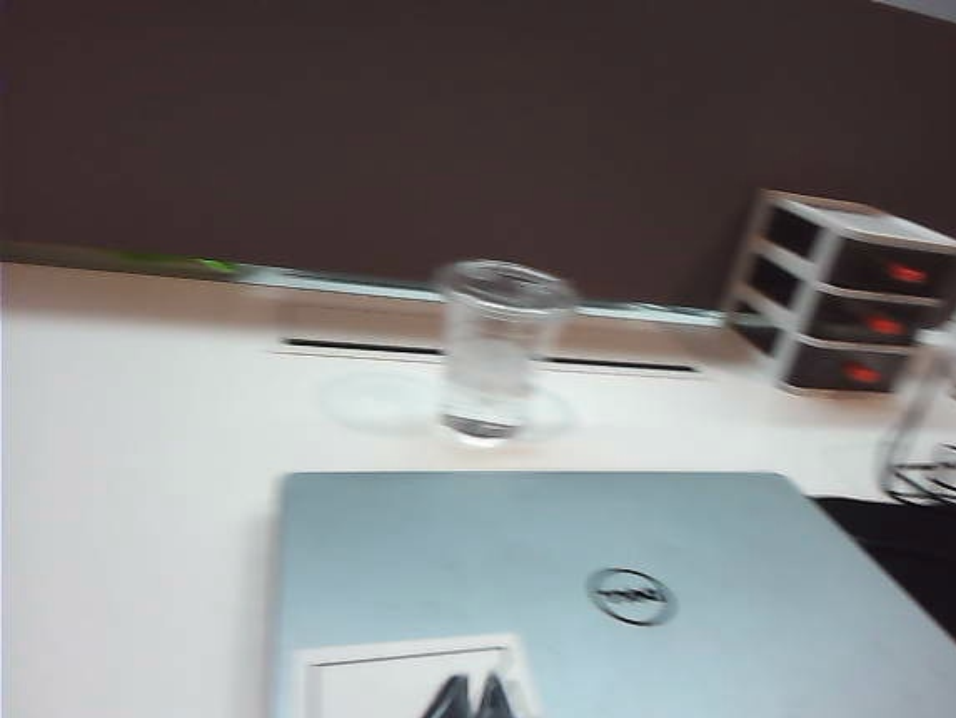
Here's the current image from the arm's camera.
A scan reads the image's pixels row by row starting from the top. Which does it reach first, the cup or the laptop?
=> The cup
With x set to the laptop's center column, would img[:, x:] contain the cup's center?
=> No
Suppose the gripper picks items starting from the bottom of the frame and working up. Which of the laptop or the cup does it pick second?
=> The cup
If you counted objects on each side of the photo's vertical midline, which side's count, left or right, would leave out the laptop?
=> Left
